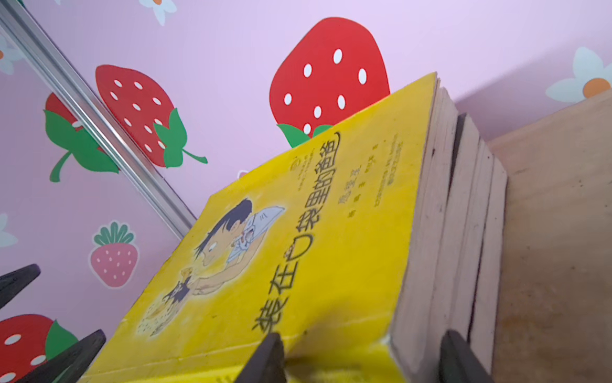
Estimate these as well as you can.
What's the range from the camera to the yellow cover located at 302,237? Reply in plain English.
From where the picture was taken, the yellow cover located at 302,237 is about 14.5 cm away.

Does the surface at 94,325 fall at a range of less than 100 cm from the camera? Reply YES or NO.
YES.

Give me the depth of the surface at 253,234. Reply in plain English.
The camera is separated from the surface at 253,234 by 18.5 cm.

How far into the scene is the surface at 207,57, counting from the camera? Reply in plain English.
From where the picture was taken, the surface at 207,57 is about 46.2 cm away.

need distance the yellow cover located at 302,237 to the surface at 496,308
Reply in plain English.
Going straight from the yellow cover located at 302,237 to the surface at 496,308 covers 8.0 cm.

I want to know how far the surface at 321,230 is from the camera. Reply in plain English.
The camera sees the surface at 321,230 at a depth of 13.8 cm.

